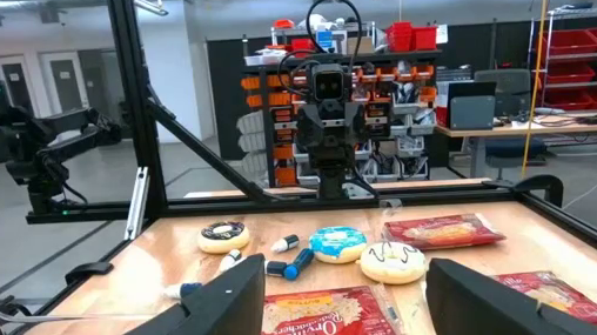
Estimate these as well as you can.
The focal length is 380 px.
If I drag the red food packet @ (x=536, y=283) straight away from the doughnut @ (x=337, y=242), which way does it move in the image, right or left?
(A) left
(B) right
B
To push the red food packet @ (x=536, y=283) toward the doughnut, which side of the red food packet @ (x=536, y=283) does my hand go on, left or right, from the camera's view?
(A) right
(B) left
A
